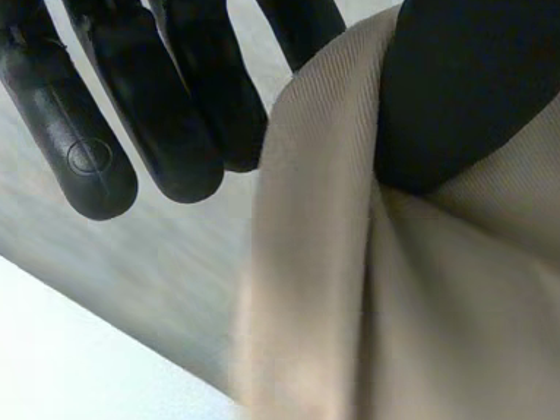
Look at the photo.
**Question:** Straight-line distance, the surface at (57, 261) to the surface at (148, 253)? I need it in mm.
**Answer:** 93 mm.

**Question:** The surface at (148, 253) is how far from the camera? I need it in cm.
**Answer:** 58.1 cm.

